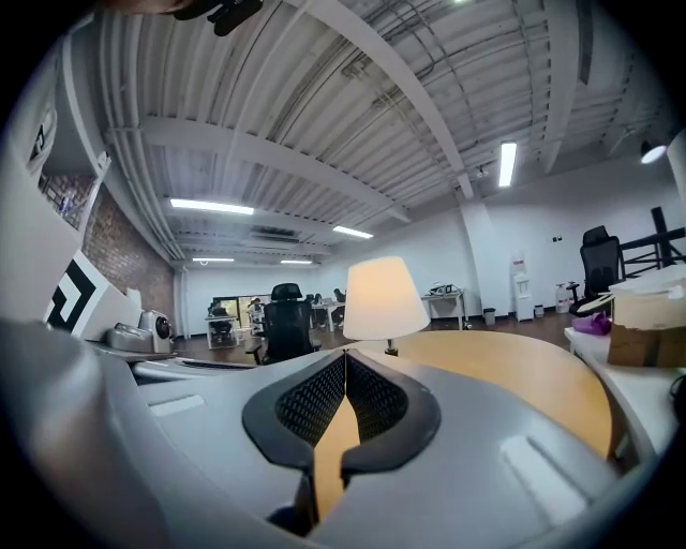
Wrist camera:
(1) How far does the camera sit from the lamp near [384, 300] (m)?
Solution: Depth: 0.322m.
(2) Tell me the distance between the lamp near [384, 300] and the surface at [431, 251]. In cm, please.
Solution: roughly 402.1cm
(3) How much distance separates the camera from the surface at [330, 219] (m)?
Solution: 4.156m or so.
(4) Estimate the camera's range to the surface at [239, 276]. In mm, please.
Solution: The camera is 4815mm from the surface at [239, 276].
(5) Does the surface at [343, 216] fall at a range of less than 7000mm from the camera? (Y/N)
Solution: Y.
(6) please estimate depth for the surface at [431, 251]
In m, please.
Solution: The surface at [431, 251] sits about 3.728m away.
